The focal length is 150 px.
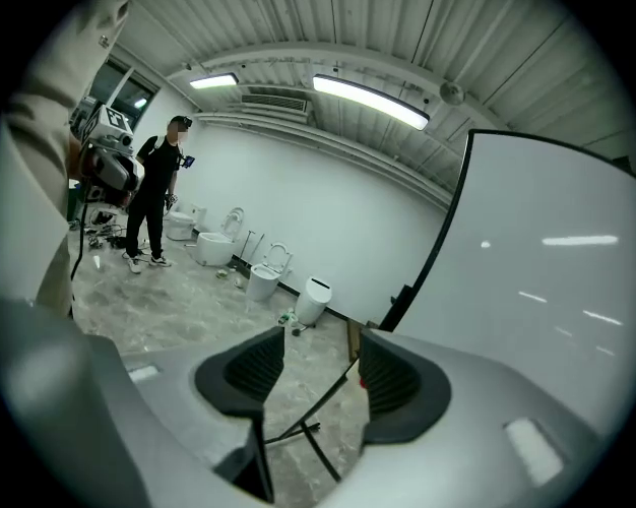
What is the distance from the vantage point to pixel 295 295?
104.69 inches

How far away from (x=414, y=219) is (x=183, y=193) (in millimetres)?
4875

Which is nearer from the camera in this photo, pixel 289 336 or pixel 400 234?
pixel 289 336

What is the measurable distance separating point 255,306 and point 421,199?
120.93 inches

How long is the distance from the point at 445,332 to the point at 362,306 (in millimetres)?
2404

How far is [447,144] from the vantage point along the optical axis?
1.30 m

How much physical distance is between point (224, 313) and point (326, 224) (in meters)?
1.92

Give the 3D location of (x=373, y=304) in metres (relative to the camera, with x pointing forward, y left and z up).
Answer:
(2.481, -0.955, -0.872)

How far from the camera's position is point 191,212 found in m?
2.40

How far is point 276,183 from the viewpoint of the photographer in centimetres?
252.7

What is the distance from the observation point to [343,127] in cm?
203.3

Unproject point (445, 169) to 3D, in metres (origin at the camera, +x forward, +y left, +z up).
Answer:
(1.676, -1.870, 1.253)

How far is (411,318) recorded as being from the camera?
0.34 metres

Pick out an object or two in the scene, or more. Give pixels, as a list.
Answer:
- person [159, 192]

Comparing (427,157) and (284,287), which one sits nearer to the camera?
(427,157)

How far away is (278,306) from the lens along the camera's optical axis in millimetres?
2098

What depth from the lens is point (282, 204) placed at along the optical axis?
2.54m

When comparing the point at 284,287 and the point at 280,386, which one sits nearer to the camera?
the point at 280,386
